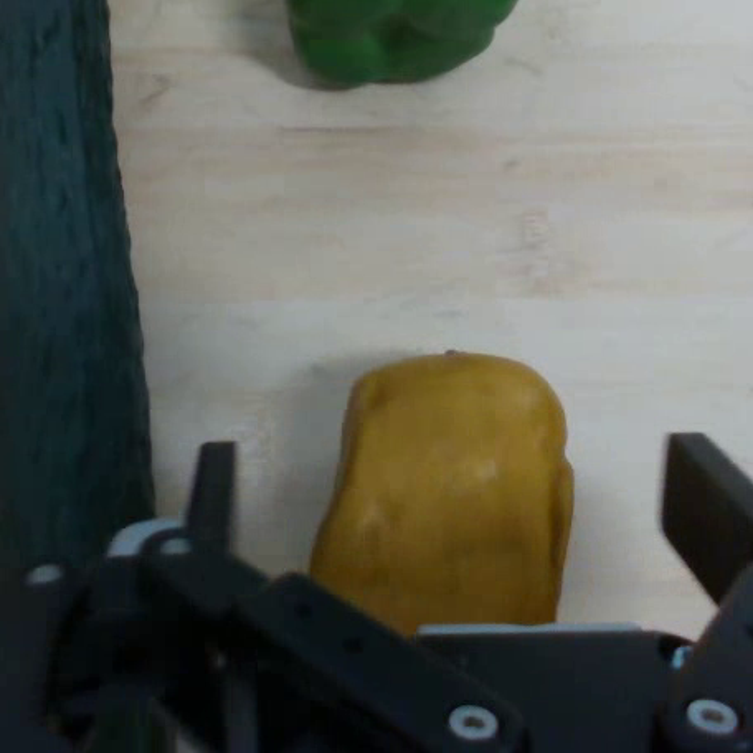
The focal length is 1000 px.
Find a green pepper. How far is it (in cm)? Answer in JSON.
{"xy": [370, 18], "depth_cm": 23.3}
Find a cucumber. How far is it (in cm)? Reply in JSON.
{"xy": [61, 390], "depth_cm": 21.8}
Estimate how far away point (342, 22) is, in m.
0.235
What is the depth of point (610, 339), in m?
0.253
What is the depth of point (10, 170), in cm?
23.2
